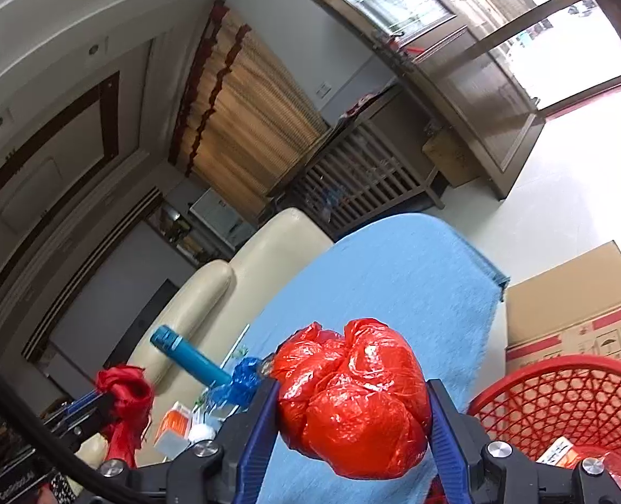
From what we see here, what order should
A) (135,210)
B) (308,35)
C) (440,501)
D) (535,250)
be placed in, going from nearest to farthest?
(440,501)
(535,250)
(308,35)
(135,210)

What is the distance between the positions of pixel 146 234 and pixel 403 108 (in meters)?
4.123

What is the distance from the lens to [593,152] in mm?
1180

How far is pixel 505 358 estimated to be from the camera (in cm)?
44.8

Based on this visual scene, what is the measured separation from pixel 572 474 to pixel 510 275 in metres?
1.319

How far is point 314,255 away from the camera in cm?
125.7

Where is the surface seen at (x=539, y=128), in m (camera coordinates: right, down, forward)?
(1.524, -0.920, 1.786)

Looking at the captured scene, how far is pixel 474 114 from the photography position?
5.128ft

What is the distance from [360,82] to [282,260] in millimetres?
2043

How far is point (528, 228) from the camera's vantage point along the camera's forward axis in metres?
1.256

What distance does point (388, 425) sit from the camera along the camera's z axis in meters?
0.083

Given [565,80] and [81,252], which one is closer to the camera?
[565,80]

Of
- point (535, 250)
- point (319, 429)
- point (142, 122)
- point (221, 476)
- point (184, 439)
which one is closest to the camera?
point (221, 476)

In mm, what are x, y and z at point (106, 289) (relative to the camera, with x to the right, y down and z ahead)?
(-3014, 443, 4209)

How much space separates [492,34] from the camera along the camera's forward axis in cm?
169.7

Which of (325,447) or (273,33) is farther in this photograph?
(273,33)

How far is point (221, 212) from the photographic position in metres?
4.986

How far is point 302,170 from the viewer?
2.678 m

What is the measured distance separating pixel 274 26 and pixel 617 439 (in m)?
3.282

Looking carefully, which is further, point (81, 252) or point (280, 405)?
point (81, 252)

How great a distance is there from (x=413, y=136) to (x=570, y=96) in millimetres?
1259

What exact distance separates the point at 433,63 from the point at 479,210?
0.882m

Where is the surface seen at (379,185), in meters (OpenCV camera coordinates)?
(0.495, -0.501, 2.387)
